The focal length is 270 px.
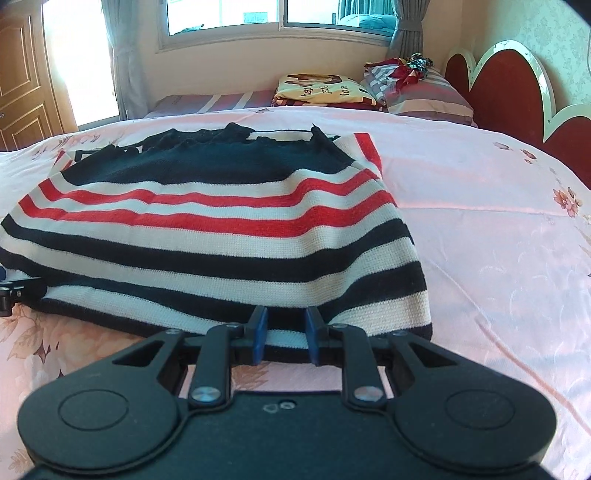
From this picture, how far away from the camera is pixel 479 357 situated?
140mm

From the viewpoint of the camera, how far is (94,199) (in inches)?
9.03

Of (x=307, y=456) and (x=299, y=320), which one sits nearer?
(x=307, y=456)

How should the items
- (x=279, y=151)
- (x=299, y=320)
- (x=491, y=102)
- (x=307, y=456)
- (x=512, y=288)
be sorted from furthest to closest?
(x=491, y=102) > (x=279, y=151) > (x=512, y=288) > (x=299, y=320) > (x=307, y=456)

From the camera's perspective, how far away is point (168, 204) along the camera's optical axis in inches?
8.48

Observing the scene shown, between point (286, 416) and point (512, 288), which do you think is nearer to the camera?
point (286, 416)

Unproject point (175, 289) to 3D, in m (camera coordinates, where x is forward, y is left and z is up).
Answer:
(0.172, 0.077, -0.025)

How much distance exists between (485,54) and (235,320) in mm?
1714

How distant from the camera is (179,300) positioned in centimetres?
16.6

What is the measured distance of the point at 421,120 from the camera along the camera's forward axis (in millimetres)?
427

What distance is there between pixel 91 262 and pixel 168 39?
196.2 centimetres

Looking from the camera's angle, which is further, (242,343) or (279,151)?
(279,151)

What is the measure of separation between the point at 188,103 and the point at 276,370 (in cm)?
171.4

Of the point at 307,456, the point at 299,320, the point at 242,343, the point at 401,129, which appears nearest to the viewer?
the point at 307,456

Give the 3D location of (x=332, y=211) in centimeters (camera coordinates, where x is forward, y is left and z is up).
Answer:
(20.0, -3.1, 2.9)

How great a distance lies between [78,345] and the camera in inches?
5.50

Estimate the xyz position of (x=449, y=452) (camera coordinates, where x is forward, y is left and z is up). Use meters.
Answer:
(0.035, -0.030, -0.038)

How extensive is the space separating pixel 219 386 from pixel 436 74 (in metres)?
1.575

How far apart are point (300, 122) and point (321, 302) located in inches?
12.19

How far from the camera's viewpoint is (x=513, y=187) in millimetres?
283

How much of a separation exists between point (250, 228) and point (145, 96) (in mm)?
1991

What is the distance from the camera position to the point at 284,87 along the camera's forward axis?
1.223 m

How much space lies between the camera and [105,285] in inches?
6.57
